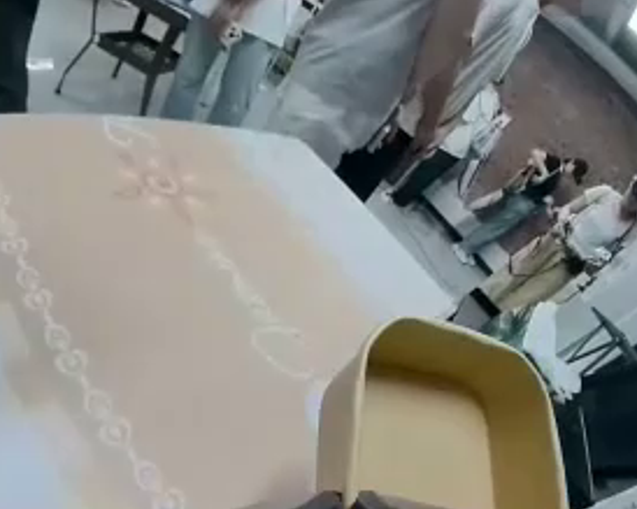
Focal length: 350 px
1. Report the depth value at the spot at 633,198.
187 cm
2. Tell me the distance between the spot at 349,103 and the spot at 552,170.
398 cm
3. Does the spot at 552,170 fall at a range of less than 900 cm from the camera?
yes
